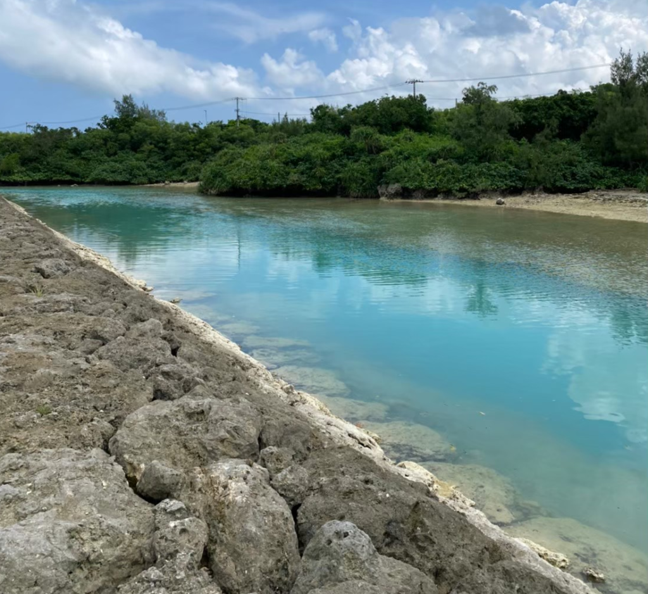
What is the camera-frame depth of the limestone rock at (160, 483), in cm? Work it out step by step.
Edge pixels: (140, 474), (178, 491)
Real size across the view ≈ 18.8 cm
Size in pixels = √((178 − 140)² + (491 − 474)²) = 42 px
Focal length ≈ 630 px
Depth = focal length × real size ÷ size in pixels = 630 × 18.8 ÷ 42 = 282.0 cm
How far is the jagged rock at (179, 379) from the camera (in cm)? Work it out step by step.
Edge pixels: (150, 381), (203, 381)
Real size across the view ≈ 35.4 cm
Size in pixels = 203 − 150 = 53 px
Depth = focal length × real size ÷ size in pixels = 630 × 35.4 ÷ 53 = 420.8 cm
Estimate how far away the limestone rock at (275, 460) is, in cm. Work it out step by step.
Edge pixels: (261, 465), (287, 448)
Real size across the view ≈ 16.3 cm
Size in pixels = √((287 − 261)² + (465 − 448)²) = 31 px
Depth = focal length × real size ÷ size in pixels = 630 × 16.3 ÷ 31 = 331.3 cm
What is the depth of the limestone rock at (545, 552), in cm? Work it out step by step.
Edge pixels: (515, 539), (569, 563)
Real size across the view ≈ 36.1 cm
Size in pixels = √((569 − 515)² + (563 − 539)²) = 59 px
Depth = focal length × real size ÷ size in pixels = 630 × 36.1 ÷ 59 = 385.5 cm
